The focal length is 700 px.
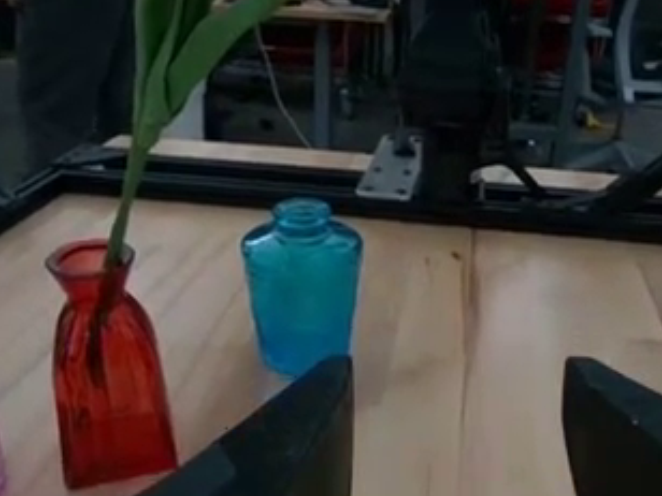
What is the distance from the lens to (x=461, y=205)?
2.032 ft

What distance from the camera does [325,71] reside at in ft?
9.548

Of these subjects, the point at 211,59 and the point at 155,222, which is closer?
the point at 211,59

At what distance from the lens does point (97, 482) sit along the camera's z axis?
0.341 m

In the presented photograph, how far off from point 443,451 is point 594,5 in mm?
2880

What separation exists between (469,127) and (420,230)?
9.8 cm

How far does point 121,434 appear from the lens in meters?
0.338

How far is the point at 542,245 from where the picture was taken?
57.7 cm

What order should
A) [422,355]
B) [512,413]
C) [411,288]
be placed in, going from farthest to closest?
[411,288]
[422,355]
[512,413]

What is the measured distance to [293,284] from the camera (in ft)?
1.294

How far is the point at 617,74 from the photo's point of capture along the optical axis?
2804 millimetres

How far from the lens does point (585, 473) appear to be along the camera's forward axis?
0.092m

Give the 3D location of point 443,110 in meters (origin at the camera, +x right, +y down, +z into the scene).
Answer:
(0.095, -0.115, 0.580)

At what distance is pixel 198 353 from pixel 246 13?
10.25 inches

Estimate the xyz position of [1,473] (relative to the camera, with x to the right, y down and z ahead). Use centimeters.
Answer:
(-15.4, 10.6, 33.9)

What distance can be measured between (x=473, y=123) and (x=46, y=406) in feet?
1.273

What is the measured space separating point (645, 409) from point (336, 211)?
556 mm

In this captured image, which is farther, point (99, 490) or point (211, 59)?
point (99, 490)

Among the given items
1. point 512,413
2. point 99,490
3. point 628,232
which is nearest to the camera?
point 99,490

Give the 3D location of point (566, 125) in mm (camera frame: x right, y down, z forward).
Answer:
(1004, -522, 2891)

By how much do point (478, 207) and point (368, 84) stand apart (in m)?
2.982

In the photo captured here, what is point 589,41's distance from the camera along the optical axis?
2.931m
